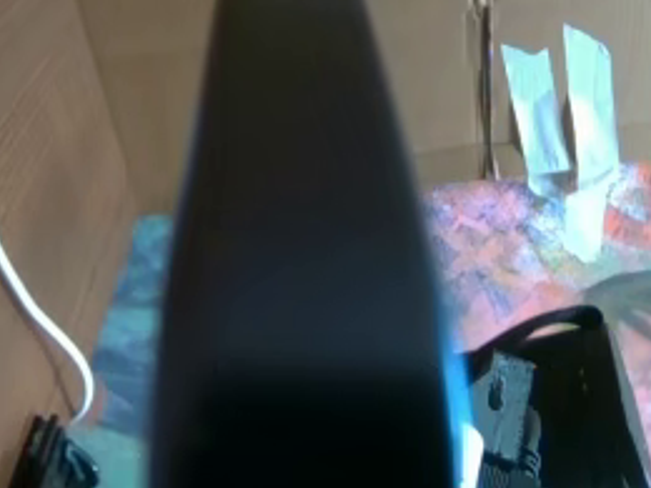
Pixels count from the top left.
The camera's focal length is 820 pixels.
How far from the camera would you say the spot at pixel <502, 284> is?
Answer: 111.1 cm
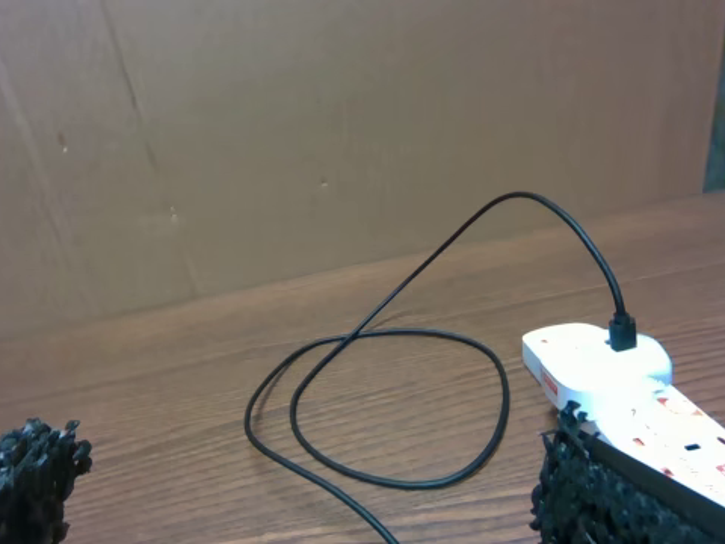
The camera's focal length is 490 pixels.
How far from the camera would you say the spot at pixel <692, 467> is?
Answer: 27.3 cm
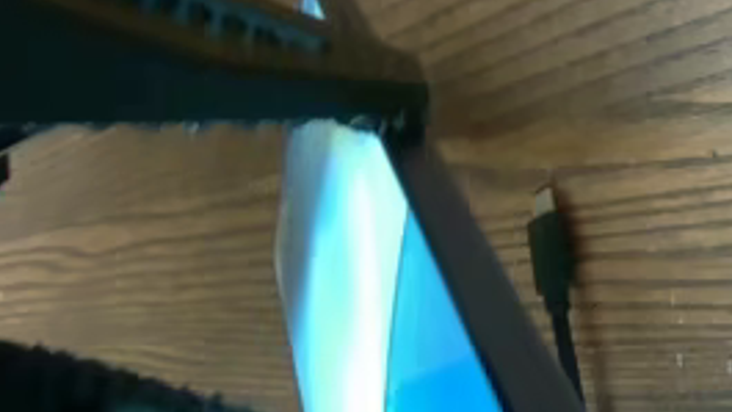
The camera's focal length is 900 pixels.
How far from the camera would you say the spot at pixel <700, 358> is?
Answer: 21.4 cm
